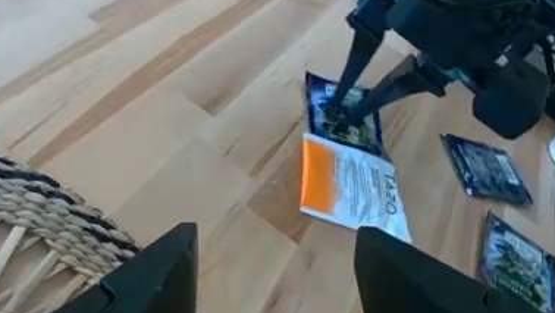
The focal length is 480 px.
Question: How far does the spot at pixel column 314, row 227 lie from the point of view of this shot?
Answer: 29.4cm.

Question: How far does the spot at pixel column 173, row 265 lie from the point of view of this shot?
Answer: 8.0cm.

Question: For the spot at pixel column 541, row 194 and the spot at pixel column 34, row 234, how much farther from the camera is the first?
Answer: 24.0cm.

Question: distance the spot at pixel column 34, row 234 and the spot at pixel column 168, row 44
Answer: 17.8cm.

Question: What's the range from the camera to the spot at pixel column 388, row 260?
Answer: 9.0cm.

Question: Which sits closer to the camera, the spot at pixel column 134, row 122 or the spot at pixel column 168, row 44, in this frame?
Answer: The spot at pixel column 134, row 122.

Question: What's the 3D distance the spot at pixel column 173, row 265 to the spot at pixel column 541, row 194?
Answer: 44.8cm.

Question: What distance separates the spot at pixel column 134, row 122 from the spot at pixel column 314, row 227?
Answer: 12.6cm.

